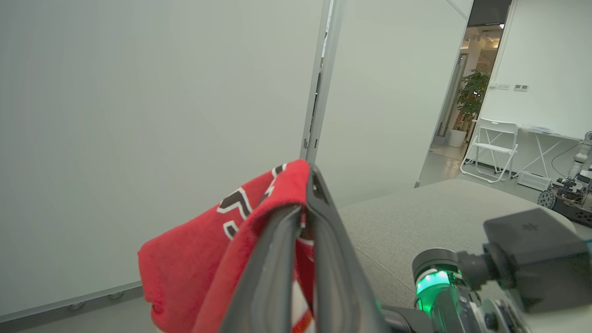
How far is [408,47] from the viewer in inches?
40.15

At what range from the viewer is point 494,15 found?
11.188ft

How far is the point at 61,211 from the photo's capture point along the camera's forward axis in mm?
482

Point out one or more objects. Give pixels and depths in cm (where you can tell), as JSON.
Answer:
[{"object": "folding chair", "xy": [490, 143], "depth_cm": 321.0}, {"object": "fabric", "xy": [208, 240]}]

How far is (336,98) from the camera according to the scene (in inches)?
34.34

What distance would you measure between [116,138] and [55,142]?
10.8 centimetres

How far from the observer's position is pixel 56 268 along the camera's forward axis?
0.505 meters

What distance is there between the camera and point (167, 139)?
1.864 ft

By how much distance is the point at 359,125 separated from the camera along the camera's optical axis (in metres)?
1.000

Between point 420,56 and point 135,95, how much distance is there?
3.934ft

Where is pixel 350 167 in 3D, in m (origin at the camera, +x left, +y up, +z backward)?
(-0.251, -0.041, -1.056)

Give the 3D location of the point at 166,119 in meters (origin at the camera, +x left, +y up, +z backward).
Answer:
(0.322, 0.097, -0.553)

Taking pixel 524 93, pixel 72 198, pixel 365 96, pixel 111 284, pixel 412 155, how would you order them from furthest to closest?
pixel 524 93
pixel 412 155
pixel 365 96
pixel 111 284
pixel 72 198

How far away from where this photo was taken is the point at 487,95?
3431mm

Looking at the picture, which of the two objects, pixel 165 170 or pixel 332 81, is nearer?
pixel 165 170

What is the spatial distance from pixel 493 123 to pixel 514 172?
2.823ft

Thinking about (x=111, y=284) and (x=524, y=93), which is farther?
(x=524, y=93)

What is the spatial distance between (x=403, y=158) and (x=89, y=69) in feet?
4.563
